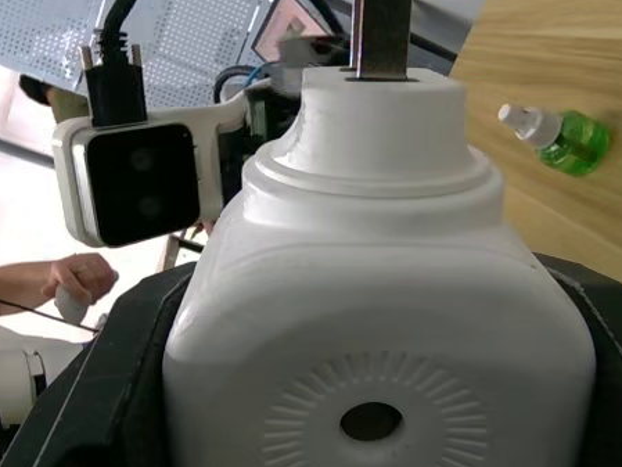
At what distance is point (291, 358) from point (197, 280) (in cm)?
1.7

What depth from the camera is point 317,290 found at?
0.063 m

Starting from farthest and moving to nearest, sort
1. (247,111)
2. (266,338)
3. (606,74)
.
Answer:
(606,74)
(247,111)
(266,338)

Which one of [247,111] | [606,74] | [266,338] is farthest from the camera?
[606,74]

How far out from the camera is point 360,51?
0.074 metres

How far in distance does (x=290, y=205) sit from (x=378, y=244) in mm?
13

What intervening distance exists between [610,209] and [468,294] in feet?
1.277

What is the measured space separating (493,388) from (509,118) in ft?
1.152

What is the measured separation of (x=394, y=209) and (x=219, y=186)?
149 millimetres

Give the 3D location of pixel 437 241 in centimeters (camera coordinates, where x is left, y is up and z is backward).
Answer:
(-1.6, -0.1, -6.7)

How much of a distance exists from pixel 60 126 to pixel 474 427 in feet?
0.581

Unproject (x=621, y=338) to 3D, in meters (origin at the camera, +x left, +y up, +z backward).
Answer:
(-0.039, -0.013, -0.067)

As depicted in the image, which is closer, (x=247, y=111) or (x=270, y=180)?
(x=270, y=180)

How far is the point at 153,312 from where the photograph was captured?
0.250ft

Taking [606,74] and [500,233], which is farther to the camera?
[606,74]

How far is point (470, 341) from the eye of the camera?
6.5 cm

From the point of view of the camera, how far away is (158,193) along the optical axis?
194 mm

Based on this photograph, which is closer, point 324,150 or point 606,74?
point 324,150

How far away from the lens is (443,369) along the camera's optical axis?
0.067 metres

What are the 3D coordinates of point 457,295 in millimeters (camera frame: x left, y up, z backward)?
(-17, -7, -63)

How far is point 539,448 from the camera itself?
70 mm

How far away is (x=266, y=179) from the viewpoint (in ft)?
0.244

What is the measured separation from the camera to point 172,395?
0.221ft
